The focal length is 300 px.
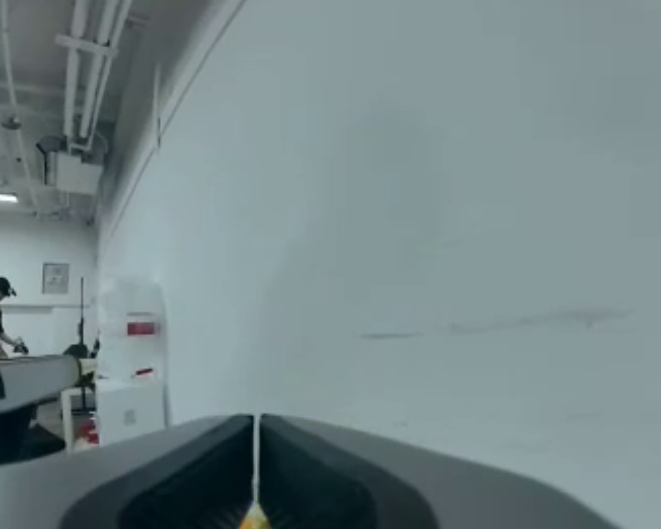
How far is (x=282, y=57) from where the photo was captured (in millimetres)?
633

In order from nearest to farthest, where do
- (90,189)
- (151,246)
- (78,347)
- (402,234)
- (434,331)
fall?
(434,331)
(402,234)
(151,246)
(90,189)
(78,347)

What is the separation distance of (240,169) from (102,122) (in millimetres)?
2882

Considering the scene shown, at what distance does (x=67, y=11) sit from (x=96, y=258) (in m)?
3.557

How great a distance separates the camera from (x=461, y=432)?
348 millimetres

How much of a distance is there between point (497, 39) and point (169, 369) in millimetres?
1333

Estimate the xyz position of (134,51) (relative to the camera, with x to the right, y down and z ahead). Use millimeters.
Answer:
(-1487, -1770, 1843)

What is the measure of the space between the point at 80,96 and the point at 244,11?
220.6cm

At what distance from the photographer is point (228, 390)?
2.424 feet

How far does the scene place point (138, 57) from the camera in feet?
6.105

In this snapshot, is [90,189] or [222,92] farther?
[90,189]

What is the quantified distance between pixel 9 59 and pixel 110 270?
203.6 cm

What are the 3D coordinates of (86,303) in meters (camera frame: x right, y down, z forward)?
(-3.589, 0.593, 3.599)

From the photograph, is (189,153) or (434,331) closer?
(434,331)

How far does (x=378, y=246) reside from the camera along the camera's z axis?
45.4cm

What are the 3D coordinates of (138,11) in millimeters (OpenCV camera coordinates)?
(-1211, -1791, 1471)

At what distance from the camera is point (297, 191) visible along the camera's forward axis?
0.585 meters

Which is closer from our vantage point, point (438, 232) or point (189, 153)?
point (438, 232)

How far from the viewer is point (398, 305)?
16.79 inches

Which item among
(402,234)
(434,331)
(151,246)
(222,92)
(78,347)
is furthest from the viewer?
(78,347)

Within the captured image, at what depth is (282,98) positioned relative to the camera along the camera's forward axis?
628mm

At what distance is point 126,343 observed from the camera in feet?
3.423

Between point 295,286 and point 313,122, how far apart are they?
12.45 inches
